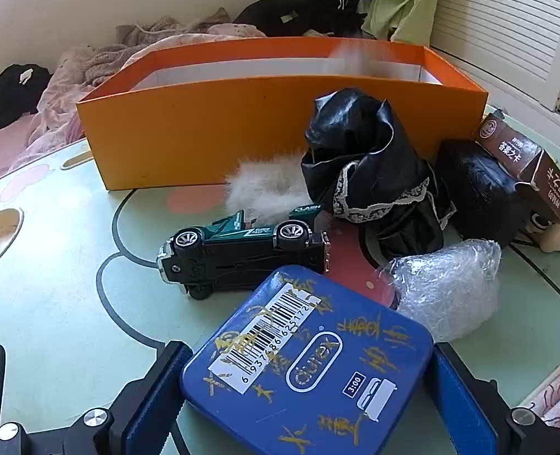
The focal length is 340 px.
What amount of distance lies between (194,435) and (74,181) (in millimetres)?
213

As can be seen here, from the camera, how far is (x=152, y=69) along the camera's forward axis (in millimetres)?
252

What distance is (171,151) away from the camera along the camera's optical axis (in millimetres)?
186

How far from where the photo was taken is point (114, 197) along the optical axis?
0.205 metres

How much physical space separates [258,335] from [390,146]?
8.3cm

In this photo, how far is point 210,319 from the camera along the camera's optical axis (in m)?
0.133

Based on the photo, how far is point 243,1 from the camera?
1.160 meters

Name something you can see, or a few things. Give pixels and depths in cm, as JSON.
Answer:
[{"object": "brown carton", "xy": [529, 164], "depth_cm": 12.9}, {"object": "orange box", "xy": [253, 131], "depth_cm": 17.6}, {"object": "blue tin", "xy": [308, 380], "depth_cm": 8.8}, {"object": "green table", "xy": [32, 319], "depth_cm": 13.3}]

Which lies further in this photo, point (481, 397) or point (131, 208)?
point (131, 208)

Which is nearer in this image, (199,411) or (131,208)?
(199,411)

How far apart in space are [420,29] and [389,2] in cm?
13.7

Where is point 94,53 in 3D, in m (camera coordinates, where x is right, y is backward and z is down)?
(-0.664, -0.959, -0.627)

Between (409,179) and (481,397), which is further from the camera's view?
(409,179)

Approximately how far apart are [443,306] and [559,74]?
93.7cm

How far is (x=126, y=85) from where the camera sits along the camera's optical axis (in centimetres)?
21.8

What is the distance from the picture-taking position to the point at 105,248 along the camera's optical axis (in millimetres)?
168

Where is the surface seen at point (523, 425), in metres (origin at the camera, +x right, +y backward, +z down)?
(0.056, -0.053, 0.045)

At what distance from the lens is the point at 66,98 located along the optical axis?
0.784 metres
